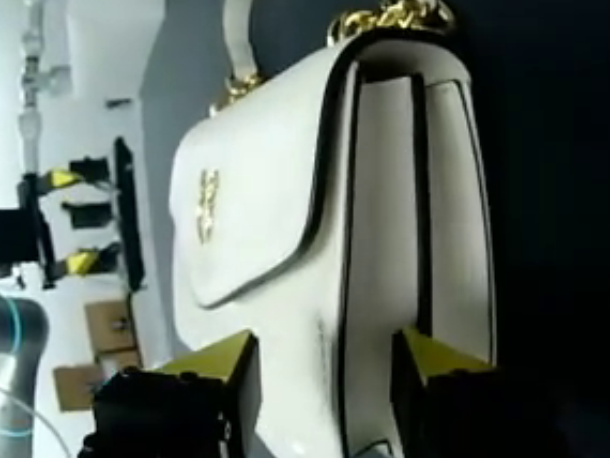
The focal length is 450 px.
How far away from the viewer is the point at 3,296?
1.997 feet

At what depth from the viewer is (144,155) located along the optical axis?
31.98 inches

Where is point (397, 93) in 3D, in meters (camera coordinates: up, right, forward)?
(0.036, 0.025, 0.117)

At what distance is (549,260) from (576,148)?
31 mm

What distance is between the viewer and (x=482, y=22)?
115 mm

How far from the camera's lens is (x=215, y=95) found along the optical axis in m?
0.363

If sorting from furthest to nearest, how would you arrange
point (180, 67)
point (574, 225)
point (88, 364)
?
point (88, 364) > point (180, 67) > point (574, 225)

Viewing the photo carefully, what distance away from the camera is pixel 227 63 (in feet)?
1.059

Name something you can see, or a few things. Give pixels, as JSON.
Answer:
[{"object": "gold clasp", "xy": [204, 193]}]

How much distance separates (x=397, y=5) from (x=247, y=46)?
0.167 meters

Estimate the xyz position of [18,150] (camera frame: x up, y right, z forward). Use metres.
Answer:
(0.448, -1.912, 2.548)

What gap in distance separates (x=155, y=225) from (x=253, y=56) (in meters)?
0.545

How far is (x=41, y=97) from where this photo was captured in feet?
8.627

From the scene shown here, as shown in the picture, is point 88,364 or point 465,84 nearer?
point 465,84

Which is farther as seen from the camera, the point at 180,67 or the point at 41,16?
the point at 41,16

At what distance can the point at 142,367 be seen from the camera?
99.81 inches

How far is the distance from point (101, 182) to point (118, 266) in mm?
424

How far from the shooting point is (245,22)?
0.274 m
